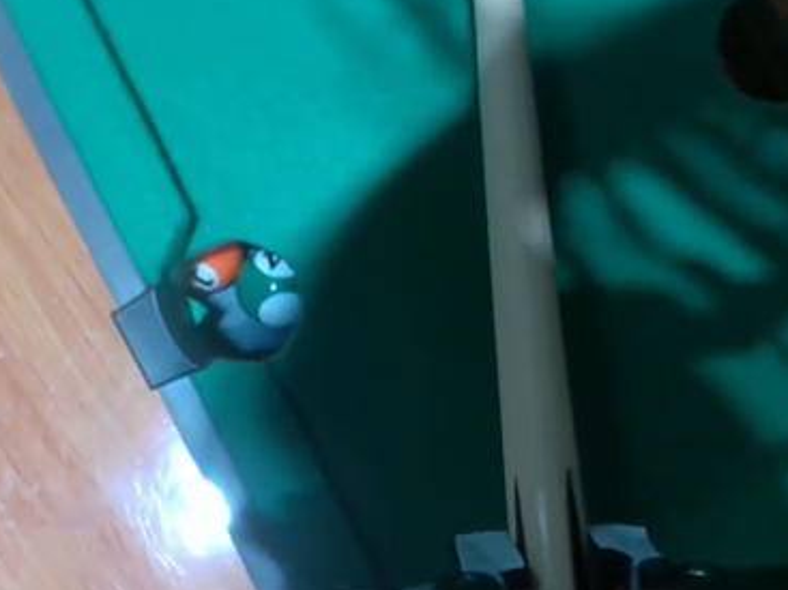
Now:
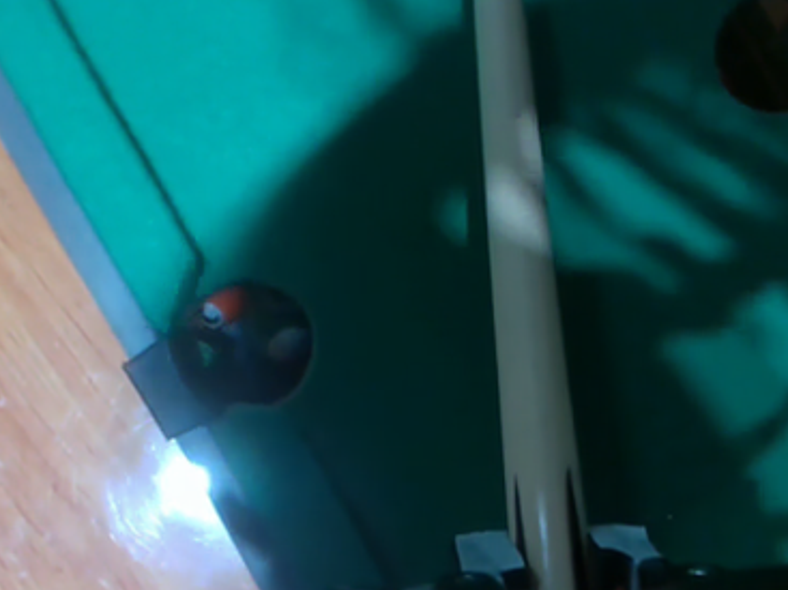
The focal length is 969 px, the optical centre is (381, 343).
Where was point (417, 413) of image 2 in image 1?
[400, 380]
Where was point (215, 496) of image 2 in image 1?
[194, 448]
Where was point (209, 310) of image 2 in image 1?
[203, 271]
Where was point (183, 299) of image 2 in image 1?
[175, 254]
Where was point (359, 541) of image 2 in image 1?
[334, 501]
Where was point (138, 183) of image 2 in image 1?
[136, 137]
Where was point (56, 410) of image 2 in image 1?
[52, 365]
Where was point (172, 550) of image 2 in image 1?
[157, 509]
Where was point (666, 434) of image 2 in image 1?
[649, 416]
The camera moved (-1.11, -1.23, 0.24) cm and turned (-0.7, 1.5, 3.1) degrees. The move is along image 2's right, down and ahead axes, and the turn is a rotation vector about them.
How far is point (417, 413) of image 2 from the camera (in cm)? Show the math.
In image 1: (400, 380)
Lens distortion: small
Without the rotation = (400, 380) rotated by (0.7, -1.5, -3.1) degrees = (376, 368)
Shift in y = 368 - 413 = -45 px
Pixels from centre = 368 - 343 = 25 px
Depth = (focal length * move down - pixels from centre * move ahead) / shift = (969 * (-1.23) - 25 * 0.24) / (-45) = (-1191.87 - 6) / (-45) = -1197.87 / (-45) = 26.6 cm
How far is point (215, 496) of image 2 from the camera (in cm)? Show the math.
In image 1: (194, 448)
Lens distortion: small
Without the rotation = (194, 448) rotated by (0.7, -1.5, -3.1) degrees = (173, 447)
Shift in y = 447 - 496 = -49 px
Pixels from centre = 447 - 343 = 104 px
Depth = (focal length * move down - pixels from centre * move ahead) / shift = (969 * (-1.23) - 104 * 0.24) / (-49) = (-1191.87 - 24.96) / (-49) = -1216.83 / (-49) = 24.8 cm
